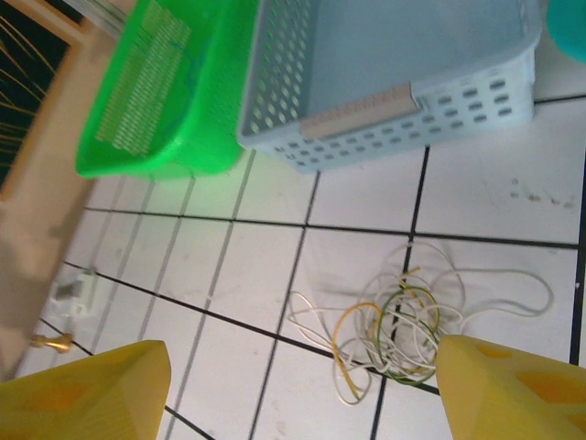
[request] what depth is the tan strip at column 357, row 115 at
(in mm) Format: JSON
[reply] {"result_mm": 229}
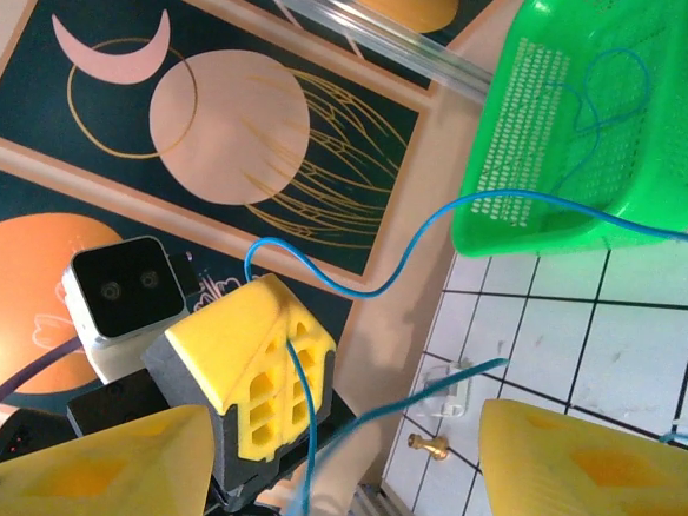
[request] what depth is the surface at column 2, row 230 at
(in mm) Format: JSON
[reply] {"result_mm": 640}
